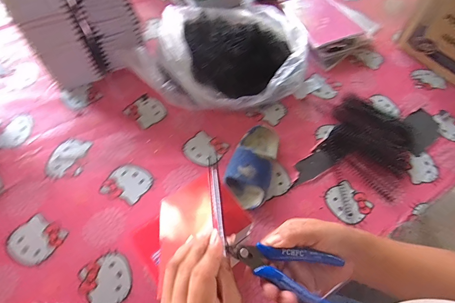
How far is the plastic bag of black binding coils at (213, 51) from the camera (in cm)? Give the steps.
Edge pixels: (120, 57), (308, 57)
Real size across the view ~ 42.2 cm
Size in the image = 308 - 120 = 188 px
Focal length ~ 290 px
Distance = focal length * real size / size in the image = 290 * 42.2 / 188 = 65.1 cm
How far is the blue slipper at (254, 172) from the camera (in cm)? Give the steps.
Edge pixels: (269, 127), (242, 208)
Real size across the view ~ 16.0 cm
Size in the image = sqrt((269 - 242)**2 + (208 - 127)**2) = 85 px
Distance = focal length * real size / size in the image = 290 * 16.0 / 85 = 54.6 cm
